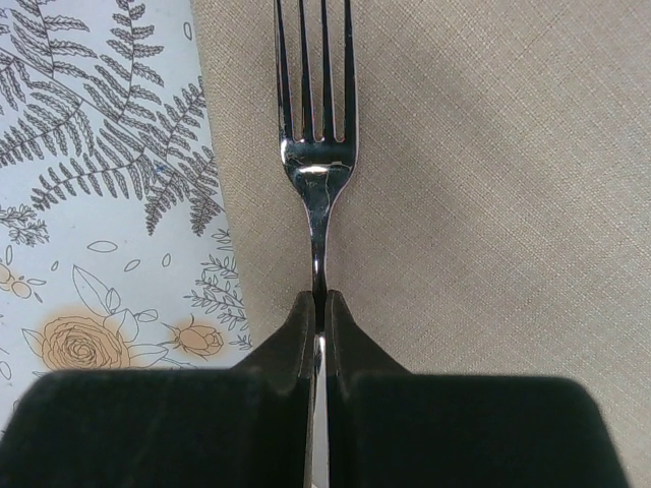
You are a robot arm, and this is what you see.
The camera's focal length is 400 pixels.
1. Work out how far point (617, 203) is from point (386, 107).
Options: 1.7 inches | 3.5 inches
3.5 inches
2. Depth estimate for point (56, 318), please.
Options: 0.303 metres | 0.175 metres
0.175 metres
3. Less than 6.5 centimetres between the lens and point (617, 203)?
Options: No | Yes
No
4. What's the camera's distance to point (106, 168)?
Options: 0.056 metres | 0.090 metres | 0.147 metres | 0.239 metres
0.147 metres
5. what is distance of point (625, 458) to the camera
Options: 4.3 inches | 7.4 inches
7.4 inches
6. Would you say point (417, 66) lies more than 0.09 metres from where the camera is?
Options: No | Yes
Yes
